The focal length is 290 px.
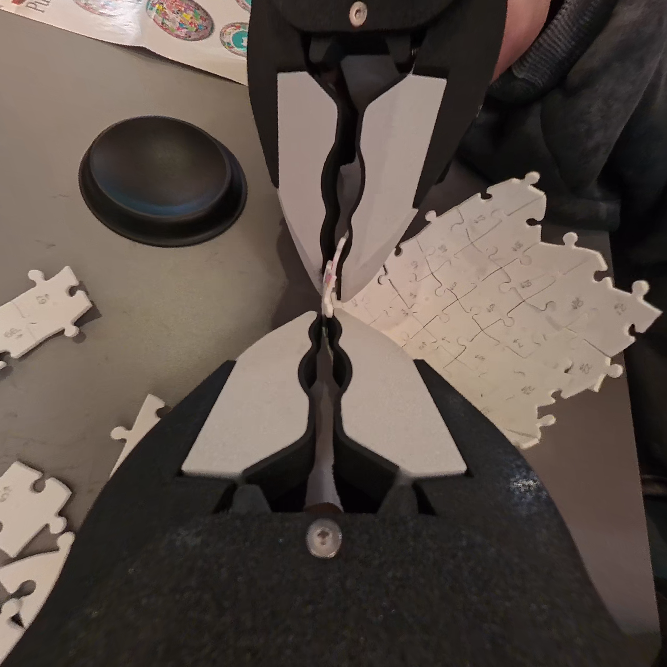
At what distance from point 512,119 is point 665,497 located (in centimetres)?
35.4

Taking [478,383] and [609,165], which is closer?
[478,383]

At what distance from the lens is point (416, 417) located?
76mm

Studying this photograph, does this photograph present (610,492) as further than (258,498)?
Yes

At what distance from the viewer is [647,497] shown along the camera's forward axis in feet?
0.919

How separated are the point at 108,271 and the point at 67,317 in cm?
3.1

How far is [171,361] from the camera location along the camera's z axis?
151 millimetres

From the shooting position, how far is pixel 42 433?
12.8cm

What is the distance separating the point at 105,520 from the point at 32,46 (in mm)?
288

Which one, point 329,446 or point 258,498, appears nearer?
point 258,498

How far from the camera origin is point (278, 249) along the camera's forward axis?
0.186m

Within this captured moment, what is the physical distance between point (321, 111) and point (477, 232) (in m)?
0.099

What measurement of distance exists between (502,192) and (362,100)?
80 millimetres

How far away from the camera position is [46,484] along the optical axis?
0.399ft

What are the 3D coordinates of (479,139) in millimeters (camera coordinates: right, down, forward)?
(117, -156, 239)

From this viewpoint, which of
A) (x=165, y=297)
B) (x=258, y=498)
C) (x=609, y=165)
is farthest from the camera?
(x=609, y=165)

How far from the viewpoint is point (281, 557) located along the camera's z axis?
0.046m

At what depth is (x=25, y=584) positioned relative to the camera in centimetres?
11.3

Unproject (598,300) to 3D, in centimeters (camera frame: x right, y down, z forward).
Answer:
(12.1, -1.5, 13.6)

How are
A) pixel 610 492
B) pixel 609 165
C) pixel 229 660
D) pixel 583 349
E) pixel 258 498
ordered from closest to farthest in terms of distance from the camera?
pixel 229 660 → pixel 258 498 → pixel 583 349 → pixel 610 492 → pixel 609 165

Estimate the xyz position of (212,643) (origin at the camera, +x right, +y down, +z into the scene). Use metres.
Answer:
(-0.016, 0.041, 0.038)

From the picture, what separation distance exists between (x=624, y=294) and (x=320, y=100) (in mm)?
149

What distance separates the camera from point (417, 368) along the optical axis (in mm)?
92
